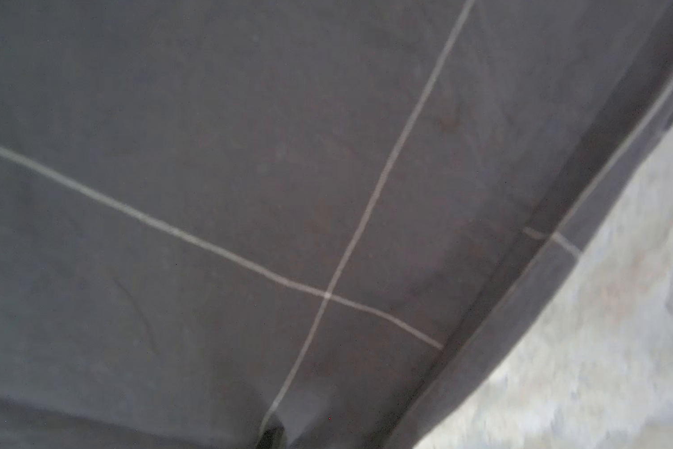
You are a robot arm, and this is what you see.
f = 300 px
Operator: The folded pillowcase at pixel [242, 200] is on the left or the right of the end effector?
Robot: left
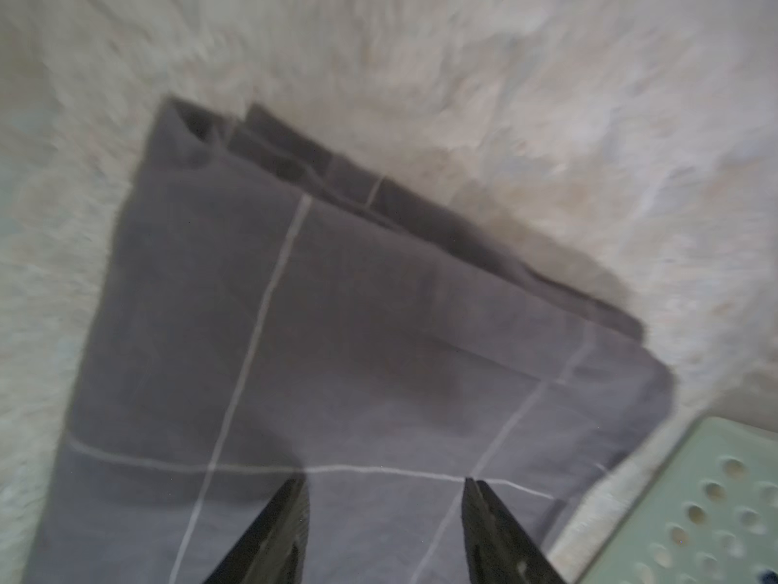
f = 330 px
Operator: The pillowcase at pixel [338, 329] is on the left or the right of the end effector?
Robot: left
